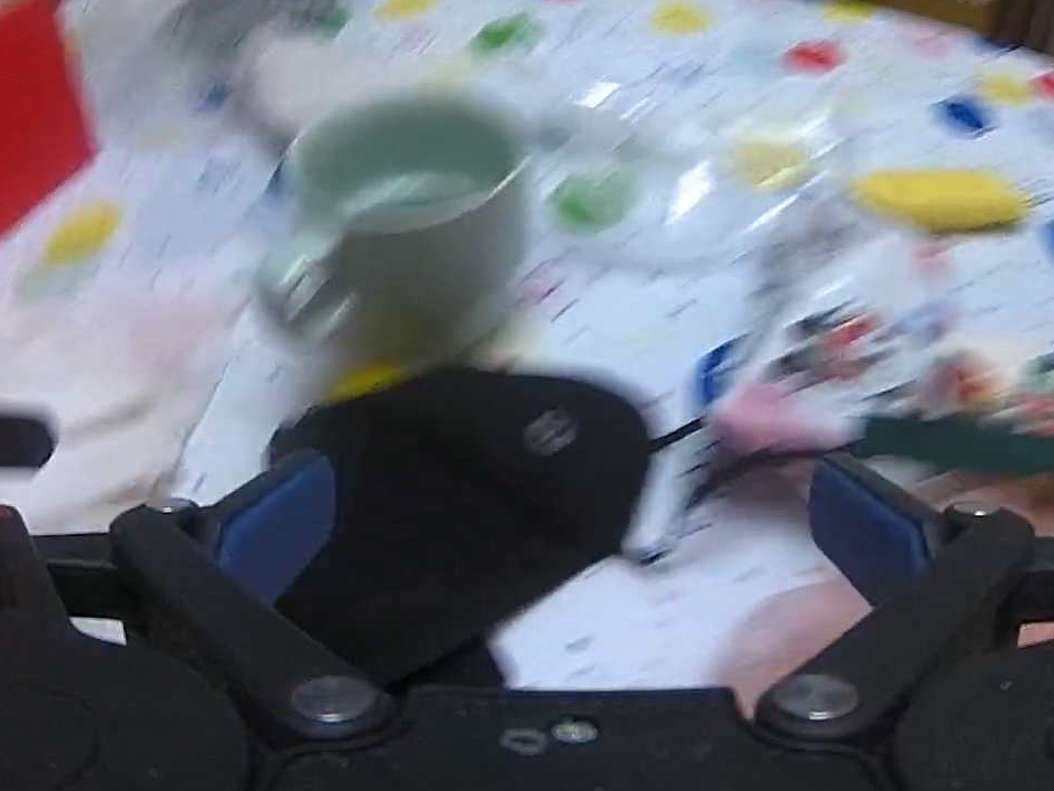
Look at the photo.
If you subtract the horizontal image position of the yellow sponge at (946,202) from that of the pale green mug, measured from the left edge, is the result positive?
=> no
A tight bounding box around the pale green mug must grow to also include the yellow sponge. Which side edge has to be pushed outward, the left or right one?
=> right
